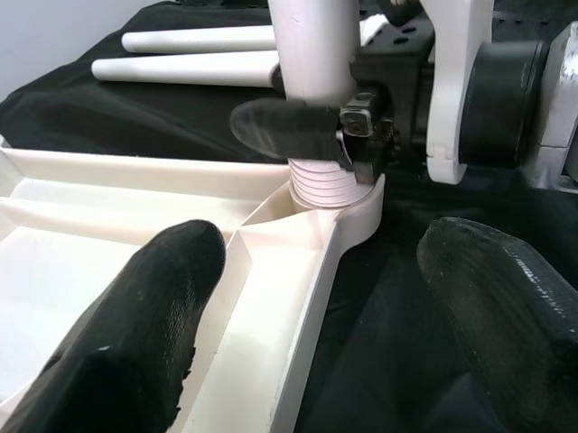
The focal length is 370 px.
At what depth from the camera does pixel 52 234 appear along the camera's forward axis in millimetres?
266

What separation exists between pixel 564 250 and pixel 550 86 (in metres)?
0.11

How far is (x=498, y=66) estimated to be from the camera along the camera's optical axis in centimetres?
12.1

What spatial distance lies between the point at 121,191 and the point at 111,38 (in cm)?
40.0

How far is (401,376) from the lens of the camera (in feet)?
0.52

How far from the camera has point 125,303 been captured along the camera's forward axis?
2.40 inches

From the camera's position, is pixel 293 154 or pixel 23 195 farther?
pixel 23 195

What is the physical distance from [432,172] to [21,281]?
0.26 meters

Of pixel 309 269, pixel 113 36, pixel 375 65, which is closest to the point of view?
pixel 375 65

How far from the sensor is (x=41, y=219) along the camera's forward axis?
0.27 meters

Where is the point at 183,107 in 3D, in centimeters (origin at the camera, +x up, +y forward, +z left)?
(10.8, 37.4, 10.6)

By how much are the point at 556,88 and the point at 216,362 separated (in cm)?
17.0

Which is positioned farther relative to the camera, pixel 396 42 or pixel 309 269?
pixel 309 269

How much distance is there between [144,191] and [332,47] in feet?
0.60

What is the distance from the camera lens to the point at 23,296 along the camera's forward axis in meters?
0.23

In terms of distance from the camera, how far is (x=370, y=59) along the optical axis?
0.14 m

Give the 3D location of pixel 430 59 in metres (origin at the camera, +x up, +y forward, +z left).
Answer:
(0.055, 0.131, -0.051)

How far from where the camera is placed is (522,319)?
0.204ft

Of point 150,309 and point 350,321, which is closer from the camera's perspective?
point 150,309

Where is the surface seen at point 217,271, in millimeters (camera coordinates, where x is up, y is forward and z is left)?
(-15, 94, 18)

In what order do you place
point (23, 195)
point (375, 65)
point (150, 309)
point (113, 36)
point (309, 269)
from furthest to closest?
point (113, 36) → point (23, 195) → point (309, 269) → point (375, 65) → point (150, 309)

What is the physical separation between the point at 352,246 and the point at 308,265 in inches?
1.20

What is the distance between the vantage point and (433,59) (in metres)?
0.13
